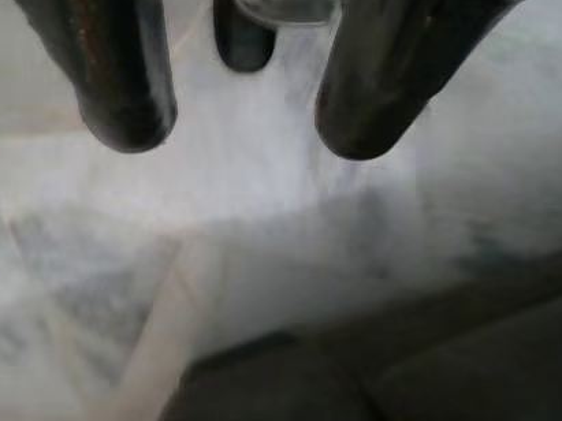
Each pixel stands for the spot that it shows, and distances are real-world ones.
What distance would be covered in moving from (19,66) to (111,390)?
376 millimetres

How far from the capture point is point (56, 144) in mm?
571

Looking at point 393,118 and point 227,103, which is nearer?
point 393,118

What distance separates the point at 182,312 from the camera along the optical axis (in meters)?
0.626

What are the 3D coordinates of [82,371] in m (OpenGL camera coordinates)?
(-0.225, -0.182, -0.614)

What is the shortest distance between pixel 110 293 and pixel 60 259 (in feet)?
0.219

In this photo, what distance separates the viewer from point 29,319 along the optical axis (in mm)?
595

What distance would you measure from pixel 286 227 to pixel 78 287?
0.245 metres

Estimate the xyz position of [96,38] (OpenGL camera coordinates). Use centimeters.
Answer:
(-2.2, 2.0, -6.2)

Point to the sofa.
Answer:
(419, 390)

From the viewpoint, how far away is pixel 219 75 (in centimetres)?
59.1

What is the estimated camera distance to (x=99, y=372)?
618mm

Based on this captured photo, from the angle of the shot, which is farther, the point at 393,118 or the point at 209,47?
the point at 209,47

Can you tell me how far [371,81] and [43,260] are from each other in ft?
1.920

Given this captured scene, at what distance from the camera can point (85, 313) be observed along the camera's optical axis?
1.987 ft

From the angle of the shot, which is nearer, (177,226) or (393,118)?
(393,118)

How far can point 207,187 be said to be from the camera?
0.610 metres

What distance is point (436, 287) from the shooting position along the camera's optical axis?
697mm
